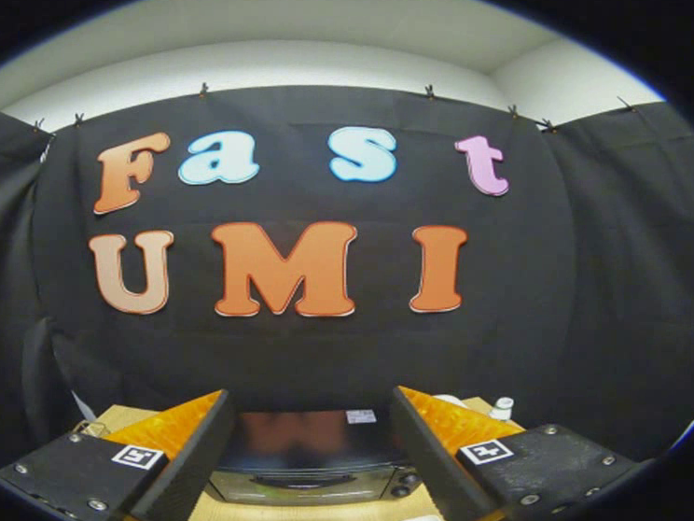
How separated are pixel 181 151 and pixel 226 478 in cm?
91.5

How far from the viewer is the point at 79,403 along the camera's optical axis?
0.637 metres

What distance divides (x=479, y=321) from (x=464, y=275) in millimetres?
162

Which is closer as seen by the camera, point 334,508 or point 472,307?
point 334,508

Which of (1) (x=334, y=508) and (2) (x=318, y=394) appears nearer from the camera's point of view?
(1) (x=334, y=508)

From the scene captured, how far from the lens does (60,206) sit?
0.666 m

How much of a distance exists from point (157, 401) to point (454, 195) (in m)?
1.121

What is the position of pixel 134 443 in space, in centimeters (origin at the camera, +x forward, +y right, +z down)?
(6.9, -7.4, 7.3)

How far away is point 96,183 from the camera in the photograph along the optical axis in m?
0.697

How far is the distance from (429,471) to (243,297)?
71.0cm

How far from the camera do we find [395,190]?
31.33 inches

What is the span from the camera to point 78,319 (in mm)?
667

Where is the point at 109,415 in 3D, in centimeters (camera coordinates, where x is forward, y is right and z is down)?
(61.0, -72.9, 54.0)

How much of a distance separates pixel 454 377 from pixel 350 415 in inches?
15.52

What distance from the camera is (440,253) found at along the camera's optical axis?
805 mm

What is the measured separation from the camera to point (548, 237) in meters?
0.875

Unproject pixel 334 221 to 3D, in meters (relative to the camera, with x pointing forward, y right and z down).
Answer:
(0.770, -0.030, -0.113)

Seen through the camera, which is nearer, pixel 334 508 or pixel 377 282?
pixel 334 508

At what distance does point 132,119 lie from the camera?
0.721m

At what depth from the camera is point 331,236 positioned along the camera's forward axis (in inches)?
29.90

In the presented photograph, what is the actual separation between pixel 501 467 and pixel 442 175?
0.870m
